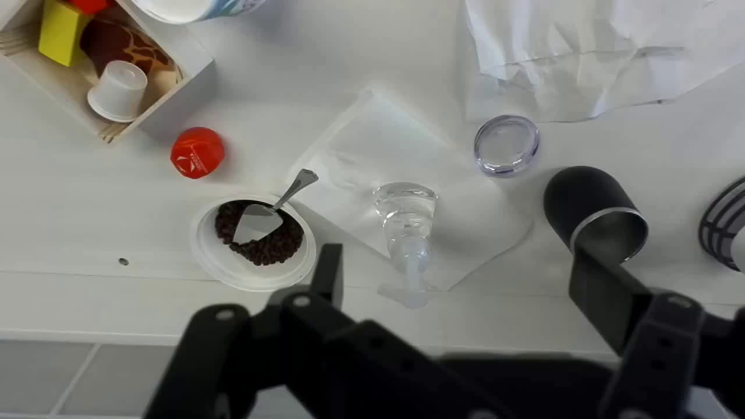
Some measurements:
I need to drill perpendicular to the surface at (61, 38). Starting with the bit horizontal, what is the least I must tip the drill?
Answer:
roughly 89 degrees
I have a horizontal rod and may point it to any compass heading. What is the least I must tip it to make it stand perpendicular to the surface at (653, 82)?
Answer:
roughly 84 degrees
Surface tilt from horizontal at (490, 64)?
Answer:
roughly 22 degrees
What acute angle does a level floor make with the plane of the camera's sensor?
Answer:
roughly 35 degrees
